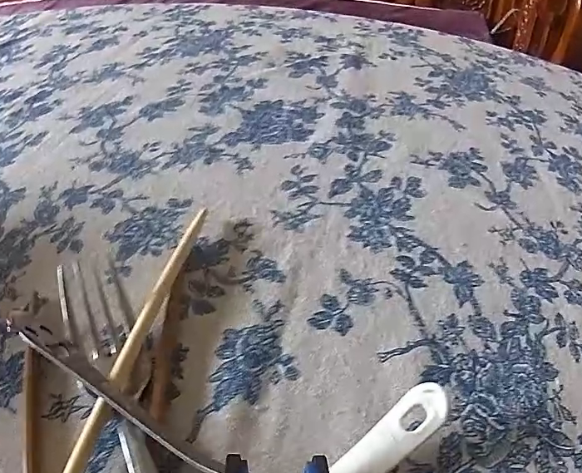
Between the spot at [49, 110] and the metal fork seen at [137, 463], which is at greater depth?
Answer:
spot at [49, 110]
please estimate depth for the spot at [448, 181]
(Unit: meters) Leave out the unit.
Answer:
0.273
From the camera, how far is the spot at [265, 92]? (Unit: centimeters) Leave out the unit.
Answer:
34.6
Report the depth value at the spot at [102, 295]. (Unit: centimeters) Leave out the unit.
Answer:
19.5
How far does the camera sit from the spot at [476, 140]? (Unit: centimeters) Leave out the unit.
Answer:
31.7
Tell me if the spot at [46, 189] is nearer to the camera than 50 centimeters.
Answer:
yep
